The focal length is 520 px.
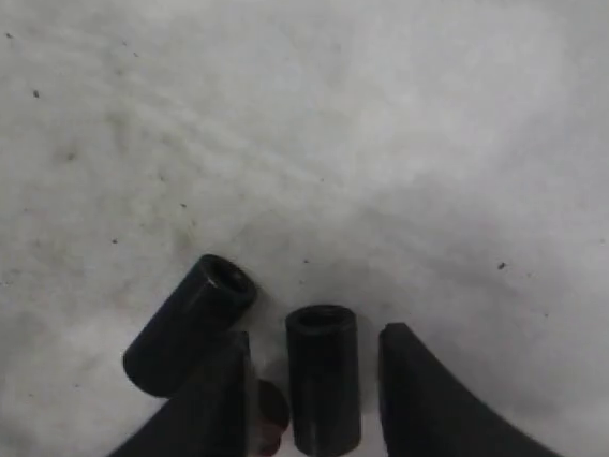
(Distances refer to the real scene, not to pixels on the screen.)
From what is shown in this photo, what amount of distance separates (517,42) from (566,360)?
80mm

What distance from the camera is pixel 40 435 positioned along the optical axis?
0.503ft

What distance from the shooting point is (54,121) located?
132mm

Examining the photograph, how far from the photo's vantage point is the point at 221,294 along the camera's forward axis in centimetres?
12.6

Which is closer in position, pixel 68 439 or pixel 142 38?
pixel 142 38

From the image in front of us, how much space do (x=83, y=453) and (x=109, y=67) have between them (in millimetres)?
108

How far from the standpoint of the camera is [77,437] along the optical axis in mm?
153

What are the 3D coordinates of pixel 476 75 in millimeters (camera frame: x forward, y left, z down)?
(122, -41, -36)

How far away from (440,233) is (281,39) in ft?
0.202

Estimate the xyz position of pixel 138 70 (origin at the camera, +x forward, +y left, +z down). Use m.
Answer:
(0.128, 0.041, -0.039)

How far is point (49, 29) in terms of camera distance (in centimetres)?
12.7

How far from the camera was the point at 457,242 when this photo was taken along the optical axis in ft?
0.432

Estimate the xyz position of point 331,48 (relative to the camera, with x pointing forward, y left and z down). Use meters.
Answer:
(0.124, -0.007, -0.043)

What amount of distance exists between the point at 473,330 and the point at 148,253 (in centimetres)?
8.7

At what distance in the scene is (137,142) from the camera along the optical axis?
13.2 cm

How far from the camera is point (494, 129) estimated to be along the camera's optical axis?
0.125m

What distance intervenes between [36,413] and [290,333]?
80 millimetres

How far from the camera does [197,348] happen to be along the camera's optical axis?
0.129 meters

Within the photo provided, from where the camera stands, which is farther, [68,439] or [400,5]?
[68,439]

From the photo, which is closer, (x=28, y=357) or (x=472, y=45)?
(x=472, y=45)

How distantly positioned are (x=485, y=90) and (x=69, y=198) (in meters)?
0.108
